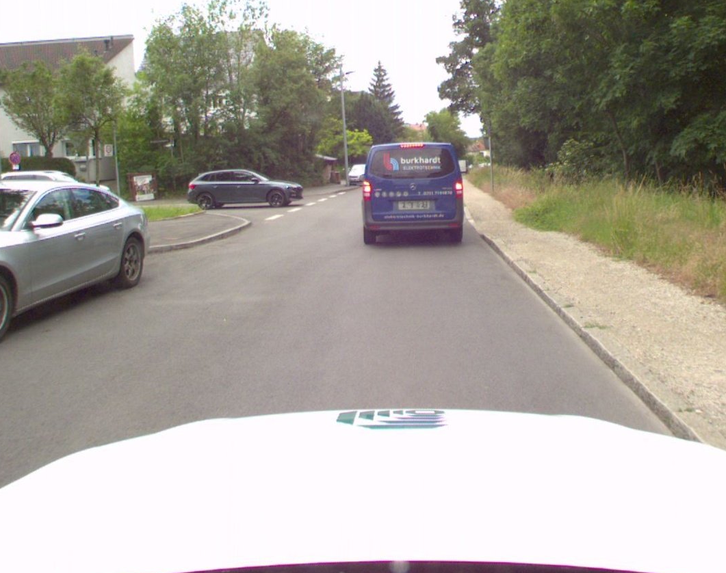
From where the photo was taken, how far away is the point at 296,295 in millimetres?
7740

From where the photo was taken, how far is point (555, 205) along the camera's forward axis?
14.2 metres

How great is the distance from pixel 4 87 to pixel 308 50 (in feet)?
58.0

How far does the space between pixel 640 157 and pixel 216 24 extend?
22148 millimetres

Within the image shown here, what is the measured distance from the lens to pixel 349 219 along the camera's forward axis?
59.2 feet

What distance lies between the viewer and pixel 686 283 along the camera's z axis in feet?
23.3

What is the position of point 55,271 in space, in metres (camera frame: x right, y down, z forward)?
(-3.06, -0.19, 6.82)

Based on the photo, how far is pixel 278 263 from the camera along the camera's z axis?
1027 centimetres

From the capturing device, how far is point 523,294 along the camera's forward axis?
736 centimetres

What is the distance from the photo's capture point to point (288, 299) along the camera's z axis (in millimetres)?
7570

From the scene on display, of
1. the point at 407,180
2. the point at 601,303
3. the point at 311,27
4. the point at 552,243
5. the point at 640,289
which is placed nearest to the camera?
the point at 601,303

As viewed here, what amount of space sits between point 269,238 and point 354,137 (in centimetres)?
4758

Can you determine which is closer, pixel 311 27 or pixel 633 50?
pixel 633 50

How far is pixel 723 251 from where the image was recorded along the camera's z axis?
699 cm

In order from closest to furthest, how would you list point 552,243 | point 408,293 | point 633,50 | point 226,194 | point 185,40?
point 408,293 → point 552,243 → point 633,50 → point 226,194 → point 185,40

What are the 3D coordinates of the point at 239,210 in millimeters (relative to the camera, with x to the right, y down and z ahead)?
(-4337, -2718, 23550)

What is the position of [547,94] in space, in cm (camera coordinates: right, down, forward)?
(577, -589, 1980)

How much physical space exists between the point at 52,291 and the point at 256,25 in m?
32.4

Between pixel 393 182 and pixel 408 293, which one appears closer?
pixel 408 293

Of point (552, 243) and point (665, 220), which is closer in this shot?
point (665, 220)

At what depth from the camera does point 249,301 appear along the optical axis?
24.9 ft

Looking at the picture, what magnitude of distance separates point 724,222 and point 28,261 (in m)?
8.16

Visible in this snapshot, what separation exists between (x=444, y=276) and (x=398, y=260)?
157 centimetres
